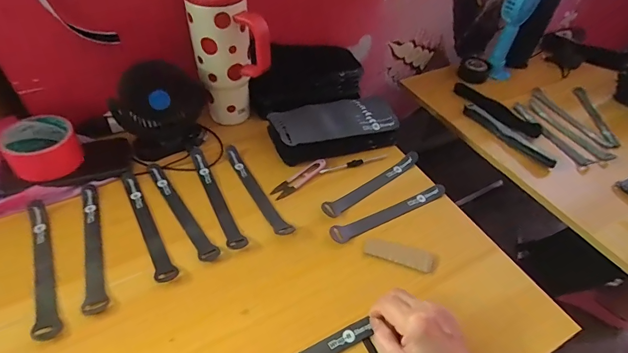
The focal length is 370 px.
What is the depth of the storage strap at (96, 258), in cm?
45.8
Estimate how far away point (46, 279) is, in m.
0.421
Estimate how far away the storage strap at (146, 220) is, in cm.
48.3
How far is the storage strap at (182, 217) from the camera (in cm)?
50.0
